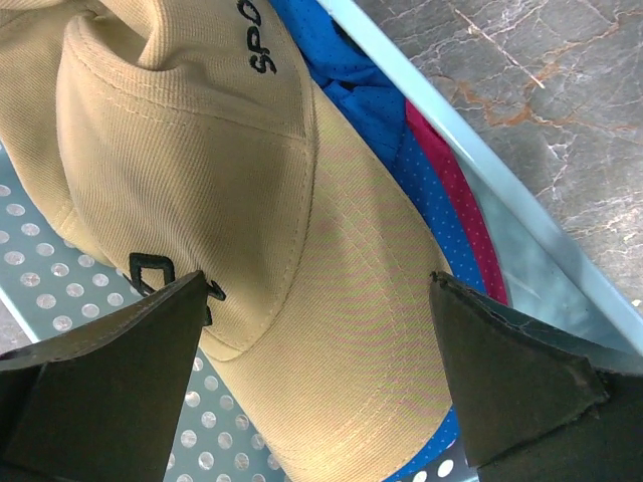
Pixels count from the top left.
How far away along the pointing direction is the blue fabric near (372, 102) from the gripper fingertips?
Approximately 5.0 cm.
gap between jaw tips and the tan brim near (343, 389)?
The fingertips are 4.3 cm from the tan brim near (343, 389).
How big is the sideways gap from the hand to the tan cap near (288, 216), and which way?
Estimate: 1.0 cm left.
Is the blue fabric near (372, 102) positioned to the left or right of the gripper in this frame?
That's right.
How far to go forward till I'm level with the tan cap near (288, 216)?
Roughly 1.6 cm ahead of the tips.
